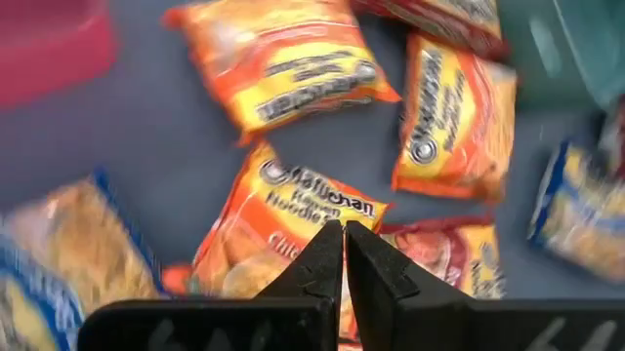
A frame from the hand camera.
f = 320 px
the noodle packets @ (x=292, y=216) left-right relation to gripper - Left.
the noodle packets @ (x=292, y=216) range from camera - 0.215 meters.
